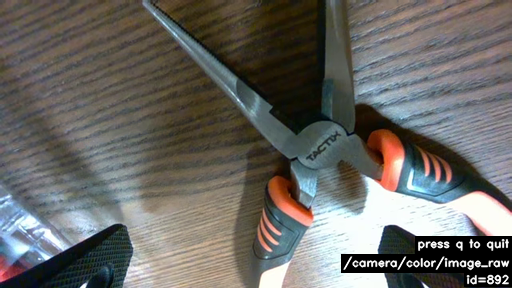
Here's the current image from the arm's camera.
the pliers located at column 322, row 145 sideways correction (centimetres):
2 right
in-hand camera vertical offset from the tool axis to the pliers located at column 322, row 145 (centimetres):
4 up
